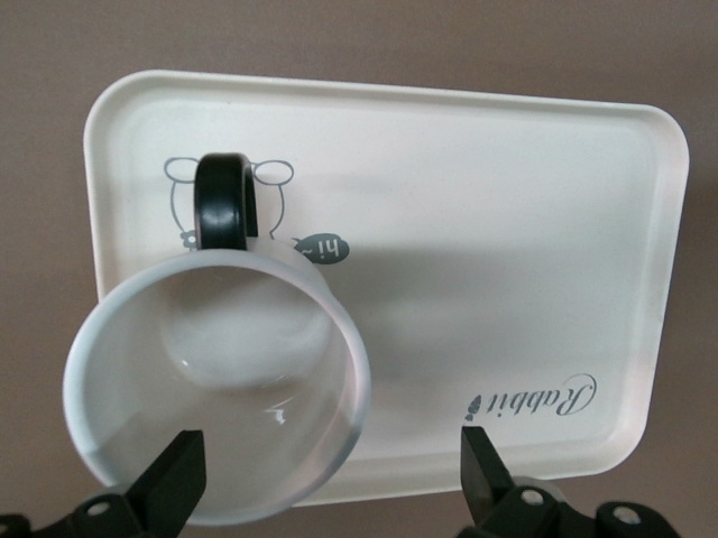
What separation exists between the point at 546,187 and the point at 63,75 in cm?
24.1

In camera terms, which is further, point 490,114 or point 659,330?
point 659,330

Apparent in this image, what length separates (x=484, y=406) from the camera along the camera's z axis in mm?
258

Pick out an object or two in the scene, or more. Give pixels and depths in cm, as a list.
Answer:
- cup (219, 392): 22.1 cm

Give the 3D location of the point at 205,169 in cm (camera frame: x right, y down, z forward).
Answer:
(-5.3, -3.5, 14.6)

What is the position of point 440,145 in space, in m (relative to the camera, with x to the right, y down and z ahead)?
(0.040, -0.066, 0.222)

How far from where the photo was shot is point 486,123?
0.736 feet

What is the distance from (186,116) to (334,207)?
0.080 meters

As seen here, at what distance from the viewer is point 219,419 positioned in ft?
0.663

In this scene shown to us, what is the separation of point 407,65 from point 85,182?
163mm

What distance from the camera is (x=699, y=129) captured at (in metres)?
0.248

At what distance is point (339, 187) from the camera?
21.7cm

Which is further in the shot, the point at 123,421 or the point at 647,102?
the point at 647,102

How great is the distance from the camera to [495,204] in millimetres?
234

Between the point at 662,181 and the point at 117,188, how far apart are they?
0.290 metres

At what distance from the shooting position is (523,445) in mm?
268

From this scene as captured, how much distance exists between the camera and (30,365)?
21.0cm

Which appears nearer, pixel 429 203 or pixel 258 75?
pixel 258 75
